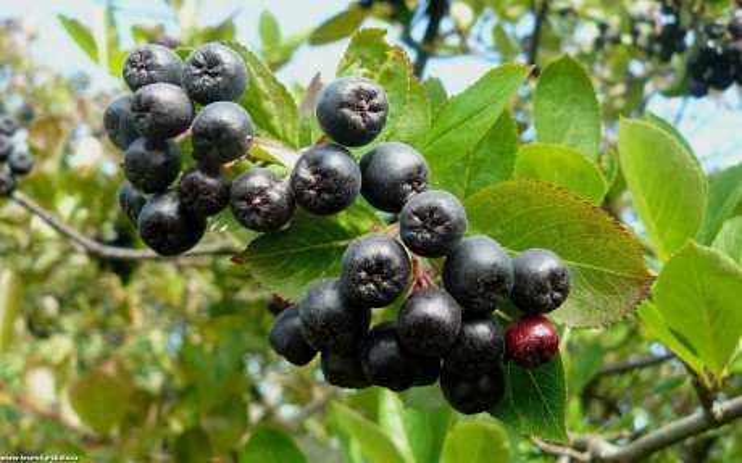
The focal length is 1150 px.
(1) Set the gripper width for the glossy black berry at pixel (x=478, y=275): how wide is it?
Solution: 0.4 inches
